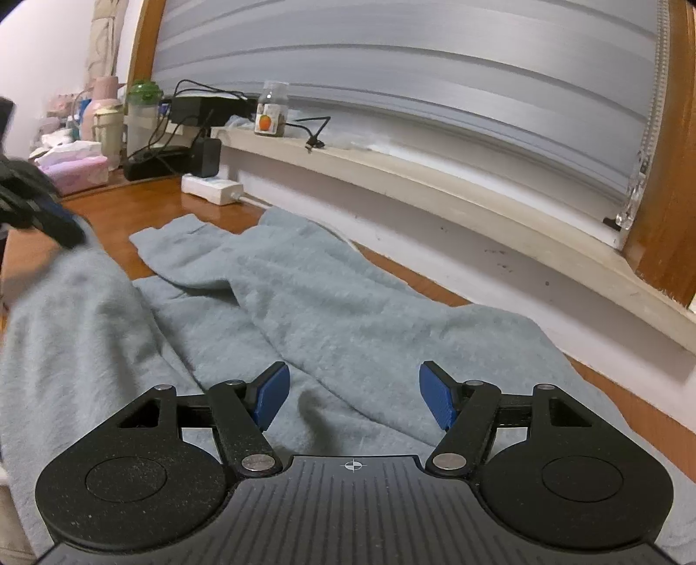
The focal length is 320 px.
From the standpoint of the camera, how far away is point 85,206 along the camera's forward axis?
0.38m

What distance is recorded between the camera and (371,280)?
302mm

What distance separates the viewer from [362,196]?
15.04 inches

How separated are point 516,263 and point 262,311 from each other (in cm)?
23.9

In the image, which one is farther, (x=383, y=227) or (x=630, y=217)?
(x=383, y=227)

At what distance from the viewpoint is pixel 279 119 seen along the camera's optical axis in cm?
41.0

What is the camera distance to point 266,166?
0.46 metres

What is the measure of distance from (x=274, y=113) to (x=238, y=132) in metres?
0.07

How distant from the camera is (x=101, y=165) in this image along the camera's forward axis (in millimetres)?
431

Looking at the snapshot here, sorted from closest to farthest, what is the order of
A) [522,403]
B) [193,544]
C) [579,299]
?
[193,544]
[522,403]
[579,299]

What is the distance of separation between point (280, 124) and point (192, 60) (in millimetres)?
530

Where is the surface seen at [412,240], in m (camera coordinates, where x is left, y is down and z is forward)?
(-0.064, -0.059, 0.360)

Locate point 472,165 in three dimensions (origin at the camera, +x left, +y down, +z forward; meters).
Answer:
(-0.140, -0.153, 0.353)

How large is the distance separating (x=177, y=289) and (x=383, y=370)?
17.6cm

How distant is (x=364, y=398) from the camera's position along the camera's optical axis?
0.18m

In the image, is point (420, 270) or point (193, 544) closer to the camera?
point (193, 544)

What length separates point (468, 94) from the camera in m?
0.31

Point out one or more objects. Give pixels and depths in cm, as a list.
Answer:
- wooden counter (144, 204): 41.4 cm
- white power strip (212, 190): 44.5 cm
- grey-blue fleece garment (330, 313): 24.0 cm
- small jar (272, 110): 40.1 cm
